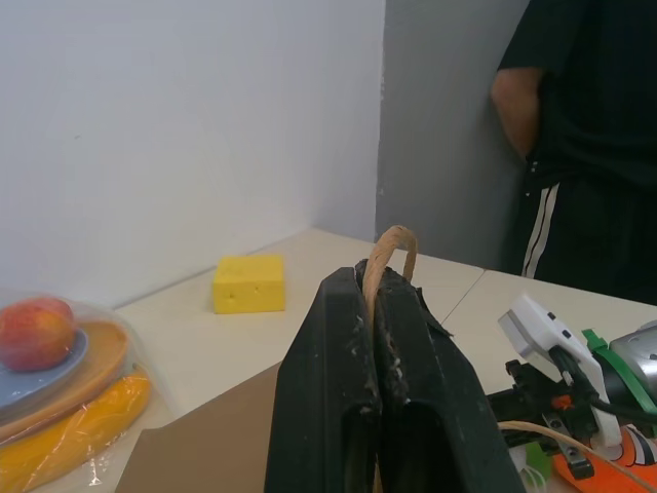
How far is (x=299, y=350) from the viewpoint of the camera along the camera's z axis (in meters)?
0.067

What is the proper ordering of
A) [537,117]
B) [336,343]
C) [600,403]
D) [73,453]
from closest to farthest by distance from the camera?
[336,343] < [600,403] < [73,453] < [537,117]

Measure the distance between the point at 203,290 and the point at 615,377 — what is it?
1.779 ft

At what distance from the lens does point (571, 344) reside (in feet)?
0.787

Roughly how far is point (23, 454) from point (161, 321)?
23.9 centimetres

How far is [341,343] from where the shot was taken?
0.065 m

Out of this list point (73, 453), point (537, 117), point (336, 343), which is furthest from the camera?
point (537, 117)

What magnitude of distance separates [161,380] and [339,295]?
0.413 meters

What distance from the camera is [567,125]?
2.636ft

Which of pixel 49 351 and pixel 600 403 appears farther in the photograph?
pixel 49 351

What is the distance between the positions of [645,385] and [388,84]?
0.889m

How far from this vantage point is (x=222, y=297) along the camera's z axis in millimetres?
557

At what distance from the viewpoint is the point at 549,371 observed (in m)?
0.251

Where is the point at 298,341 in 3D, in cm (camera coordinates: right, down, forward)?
(-0.5, 1.6, 6.9)

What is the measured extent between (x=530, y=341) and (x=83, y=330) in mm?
440

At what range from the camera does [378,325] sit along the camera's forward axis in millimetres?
70

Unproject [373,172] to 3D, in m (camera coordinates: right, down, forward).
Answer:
(0.115, -0.204, 1.070)

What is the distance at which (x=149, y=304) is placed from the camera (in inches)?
23.13

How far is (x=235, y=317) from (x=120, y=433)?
225mm

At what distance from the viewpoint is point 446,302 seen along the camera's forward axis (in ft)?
1.967

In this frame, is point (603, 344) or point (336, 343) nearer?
point (336, 343)

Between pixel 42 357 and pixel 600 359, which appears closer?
pixel 600 359

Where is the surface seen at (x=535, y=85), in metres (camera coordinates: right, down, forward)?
(0.421, -0.335, 0.816)
